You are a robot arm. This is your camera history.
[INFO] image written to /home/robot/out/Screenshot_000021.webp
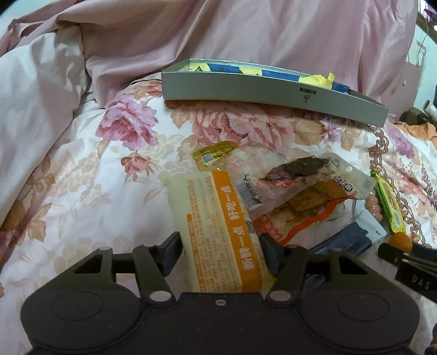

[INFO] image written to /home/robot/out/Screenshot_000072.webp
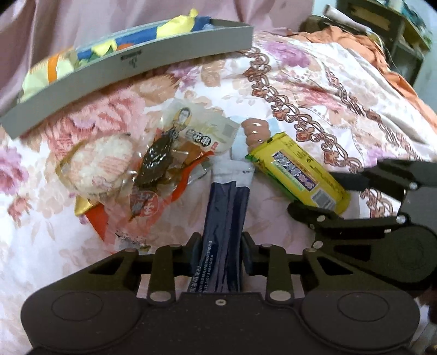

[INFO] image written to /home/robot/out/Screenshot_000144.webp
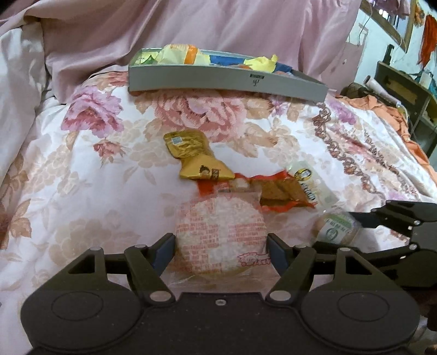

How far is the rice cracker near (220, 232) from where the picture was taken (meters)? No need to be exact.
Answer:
approx. 0.14 m
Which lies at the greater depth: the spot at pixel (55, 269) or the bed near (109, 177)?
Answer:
the bed near (109, 177)
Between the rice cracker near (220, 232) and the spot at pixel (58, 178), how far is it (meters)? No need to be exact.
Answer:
approx. 0.22 m
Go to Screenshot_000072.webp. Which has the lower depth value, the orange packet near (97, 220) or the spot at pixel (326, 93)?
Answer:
the orange packet near (97, 220)
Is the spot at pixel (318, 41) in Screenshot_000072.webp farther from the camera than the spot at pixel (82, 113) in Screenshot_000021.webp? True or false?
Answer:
true
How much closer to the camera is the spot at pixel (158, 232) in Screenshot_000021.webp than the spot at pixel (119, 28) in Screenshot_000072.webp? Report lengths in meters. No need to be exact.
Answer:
0.14 m
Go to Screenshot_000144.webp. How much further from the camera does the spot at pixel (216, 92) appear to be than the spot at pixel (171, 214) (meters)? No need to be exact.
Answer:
approx. 0.10 m
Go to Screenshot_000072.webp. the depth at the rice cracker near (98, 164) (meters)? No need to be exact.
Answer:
approx. 0.17 m
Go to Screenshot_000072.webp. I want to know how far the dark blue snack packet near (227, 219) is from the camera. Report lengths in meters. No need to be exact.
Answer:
approx. 0.16 m
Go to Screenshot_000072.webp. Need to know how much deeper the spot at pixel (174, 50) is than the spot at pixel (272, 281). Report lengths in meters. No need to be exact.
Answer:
approx. 0.13 m
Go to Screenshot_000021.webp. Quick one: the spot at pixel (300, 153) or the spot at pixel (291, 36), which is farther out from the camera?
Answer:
the spot at pixel (291, 36)
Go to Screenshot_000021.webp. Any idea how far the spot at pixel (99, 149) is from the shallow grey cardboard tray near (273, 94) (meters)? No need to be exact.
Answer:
approx. 0.25 m
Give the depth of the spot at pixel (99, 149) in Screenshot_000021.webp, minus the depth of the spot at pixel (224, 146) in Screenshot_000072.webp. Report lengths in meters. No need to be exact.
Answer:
0.07 m
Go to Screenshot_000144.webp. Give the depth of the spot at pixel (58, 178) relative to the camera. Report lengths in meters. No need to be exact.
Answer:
approx. 0.20 m
